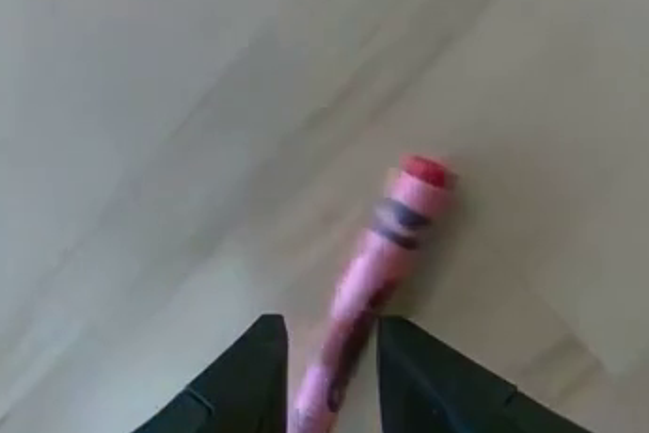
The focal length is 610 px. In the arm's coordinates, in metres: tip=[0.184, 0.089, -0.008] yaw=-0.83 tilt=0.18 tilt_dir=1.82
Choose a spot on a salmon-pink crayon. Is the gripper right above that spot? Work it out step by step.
Salmon-pink crayon: at (418, 189)
Going straight down, the gripper lands at: (341, 333)
Offset right in the picture ≈ 0.012 m
Offset up in the picture ≈ 0.028 m
Picture right, in the arm's axes = (cos(yaw), sin(yaw)) = (cos(-0.83), sin(-0.83)) = (0.675, -0.738)
Picture up, in the arm's axes = (-sin(yaw), cos(yaw)) = (0.738, 0.675)
Move = offset right × picture right + offset up × picture up = 0.012 × (0.675, -0.738) + 0.028 × (0.738, 0.675) = (0.029, 0.010) m
Target = tip + move = (0.184, 0.089) + (0.029, 0.010) = (0.213, 0.099) m
Length of the move = √(0.029² + 0.010²) = 0.031 m
Lined up (within 0.02 m)? 0.031 ≥ 0.02, so no
